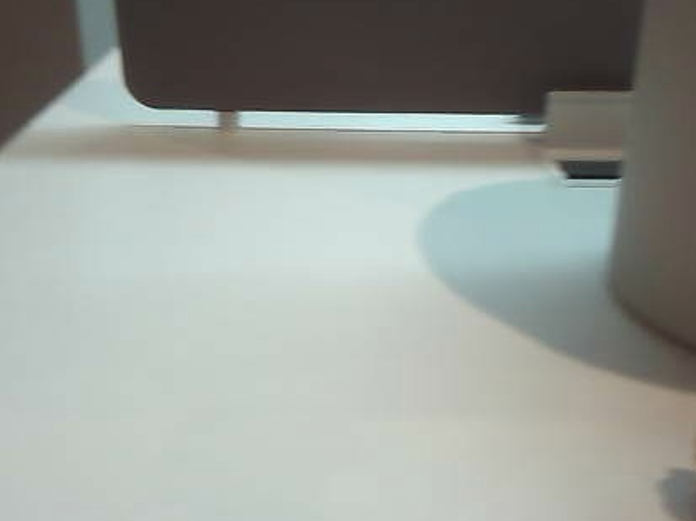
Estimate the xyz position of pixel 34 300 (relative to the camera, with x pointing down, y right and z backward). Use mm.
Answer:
(24, -190, -464)

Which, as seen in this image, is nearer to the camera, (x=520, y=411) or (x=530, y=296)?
(x=520, y=411)

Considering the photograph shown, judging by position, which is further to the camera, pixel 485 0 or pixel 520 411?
pixel 485 0

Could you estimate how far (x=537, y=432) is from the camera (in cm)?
36.9

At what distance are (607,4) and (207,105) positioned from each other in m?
0.396

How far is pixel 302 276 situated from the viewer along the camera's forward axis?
0.502 metres

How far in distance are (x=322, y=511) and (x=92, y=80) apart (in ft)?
2.492

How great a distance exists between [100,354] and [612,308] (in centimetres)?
30.5

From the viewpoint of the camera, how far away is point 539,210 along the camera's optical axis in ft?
2.021

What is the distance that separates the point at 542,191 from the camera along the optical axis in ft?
2.136

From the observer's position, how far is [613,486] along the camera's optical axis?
1.110ft

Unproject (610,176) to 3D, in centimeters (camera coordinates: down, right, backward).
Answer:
(-7.5, 23.4, -69.1)

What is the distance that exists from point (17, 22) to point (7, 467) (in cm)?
185.8

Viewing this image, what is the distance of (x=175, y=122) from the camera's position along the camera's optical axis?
796mm

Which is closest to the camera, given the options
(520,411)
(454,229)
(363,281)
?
(520,411)

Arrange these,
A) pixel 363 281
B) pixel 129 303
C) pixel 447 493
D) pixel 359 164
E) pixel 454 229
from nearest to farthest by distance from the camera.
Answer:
1. pixel 447 493
2. pixel 129 303
3. pixel 363 281
4. pixel 454 229
5. pixel 359 164

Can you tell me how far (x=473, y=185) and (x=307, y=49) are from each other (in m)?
0.219

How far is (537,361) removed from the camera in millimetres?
424

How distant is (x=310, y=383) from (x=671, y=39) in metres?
0.258

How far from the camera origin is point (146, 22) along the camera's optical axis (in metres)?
0.732

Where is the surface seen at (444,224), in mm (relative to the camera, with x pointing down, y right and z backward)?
(-28, 74, -586)

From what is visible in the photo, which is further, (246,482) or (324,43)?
(324,43)

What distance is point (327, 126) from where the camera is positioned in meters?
0.803
